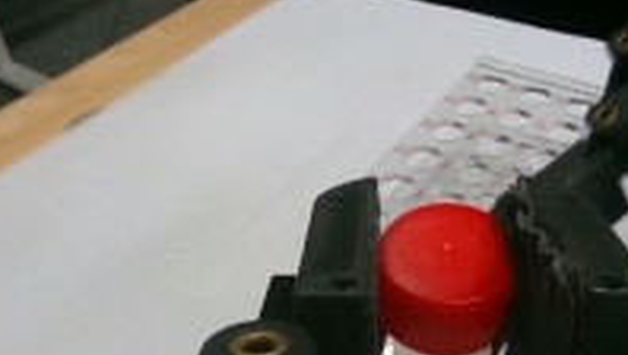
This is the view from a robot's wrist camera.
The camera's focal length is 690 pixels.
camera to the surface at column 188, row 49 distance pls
598 mm.
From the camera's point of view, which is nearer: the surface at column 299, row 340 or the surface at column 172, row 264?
The surface at column 299, row 340.
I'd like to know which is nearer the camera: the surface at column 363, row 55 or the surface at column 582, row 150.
The surface at column 582, row 150.
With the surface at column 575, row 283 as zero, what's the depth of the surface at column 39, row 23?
2006 mm.
